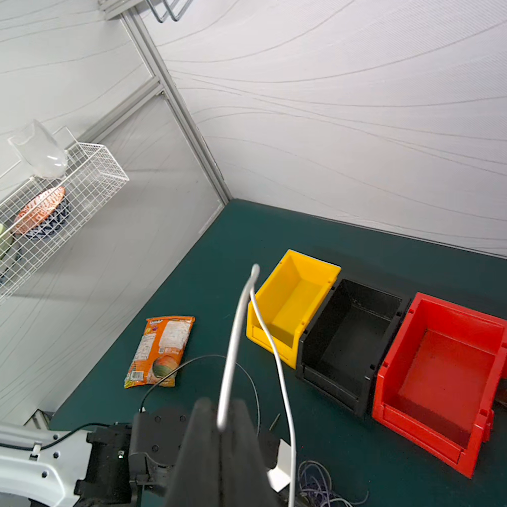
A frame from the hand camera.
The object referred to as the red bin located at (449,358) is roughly 18.6cm long.
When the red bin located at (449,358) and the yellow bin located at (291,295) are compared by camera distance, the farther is the yellow bin.
